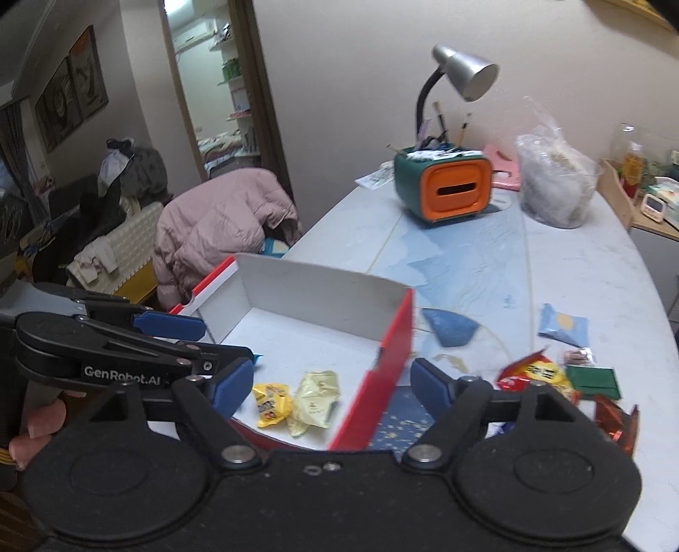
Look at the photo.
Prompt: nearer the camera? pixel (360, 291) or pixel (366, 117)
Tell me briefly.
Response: That would be pixel (360, 291).

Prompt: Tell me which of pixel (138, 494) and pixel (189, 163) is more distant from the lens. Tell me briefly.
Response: Pixel (189, 163) is the more distant one.

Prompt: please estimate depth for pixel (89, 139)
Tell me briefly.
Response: 1834 mm, roughly.

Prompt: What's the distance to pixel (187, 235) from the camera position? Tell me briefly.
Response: Somewhere near 1053 mm.

